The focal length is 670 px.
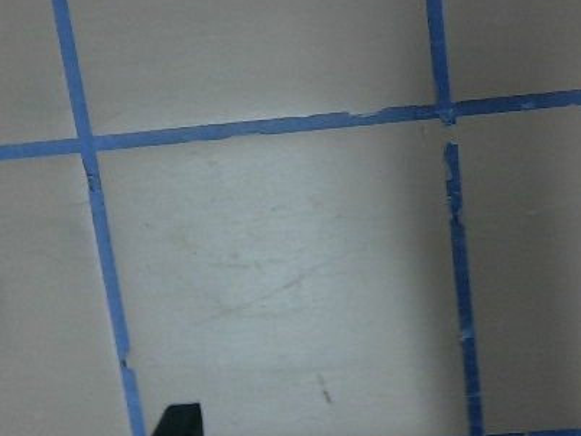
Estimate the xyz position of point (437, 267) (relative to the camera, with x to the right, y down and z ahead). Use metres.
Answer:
(0.096, 0.033, 0.436)

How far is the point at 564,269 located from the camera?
0.43 m

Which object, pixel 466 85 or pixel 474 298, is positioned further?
pixel 474 298

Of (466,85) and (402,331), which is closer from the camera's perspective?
(466,85)

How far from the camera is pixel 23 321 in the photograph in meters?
0.47

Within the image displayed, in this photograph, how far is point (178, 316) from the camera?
1.514 ft

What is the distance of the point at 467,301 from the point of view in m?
0.44

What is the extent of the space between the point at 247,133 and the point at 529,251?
19.8cm

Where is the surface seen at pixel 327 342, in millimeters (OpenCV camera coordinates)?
(25, 84, 457)

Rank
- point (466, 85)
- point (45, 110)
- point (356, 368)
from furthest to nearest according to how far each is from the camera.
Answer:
point (356, 368), point (45, 110), point (466, 85)

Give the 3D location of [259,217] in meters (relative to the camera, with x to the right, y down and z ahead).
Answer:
(-0.020, -0.001, 0.438)

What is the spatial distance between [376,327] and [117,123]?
8.40 inches

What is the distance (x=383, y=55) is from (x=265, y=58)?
73mm

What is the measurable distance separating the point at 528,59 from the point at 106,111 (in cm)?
26.4

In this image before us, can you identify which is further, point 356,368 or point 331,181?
point 356,368

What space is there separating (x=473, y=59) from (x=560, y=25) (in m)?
0.06

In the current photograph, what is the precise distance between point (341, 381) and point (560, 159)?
0.21 metres

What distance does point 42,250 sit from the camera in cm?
45.7

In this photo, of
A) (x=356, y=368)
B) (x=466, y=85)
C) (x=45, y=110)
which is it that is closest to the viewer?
(x=466, y=85)

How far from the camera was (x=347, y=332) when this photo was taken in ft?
1.49

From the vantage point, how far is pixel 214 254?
448mm

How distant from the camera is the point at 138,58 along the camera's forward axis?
16.43 inches

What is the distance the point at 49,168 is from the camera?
441 millimetres
